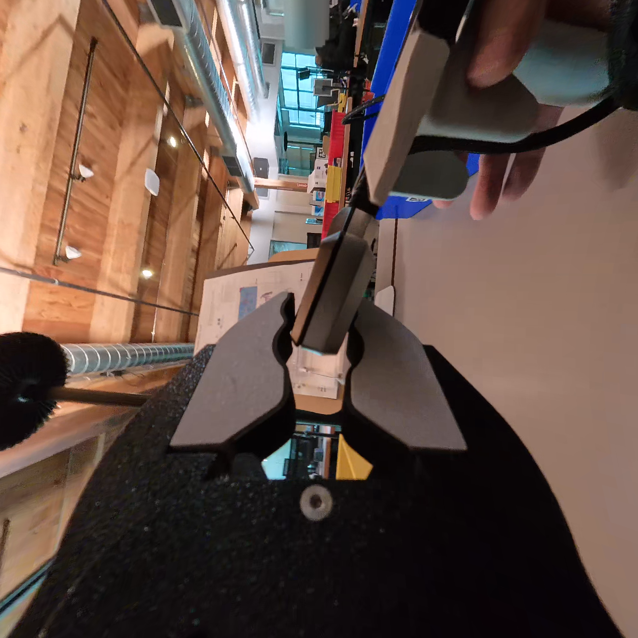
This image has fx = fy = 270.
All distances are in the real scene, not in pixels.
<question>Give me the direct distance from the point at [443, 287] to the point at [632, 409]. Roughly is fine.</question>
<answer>It comes to 9 inches.</answer>
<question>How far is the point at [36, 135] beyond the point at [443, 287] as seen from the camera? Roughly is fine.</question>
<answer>Looks like 66 inches.</answer>
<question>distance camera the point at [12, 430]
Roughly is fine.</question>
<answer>36 inches.</answer>
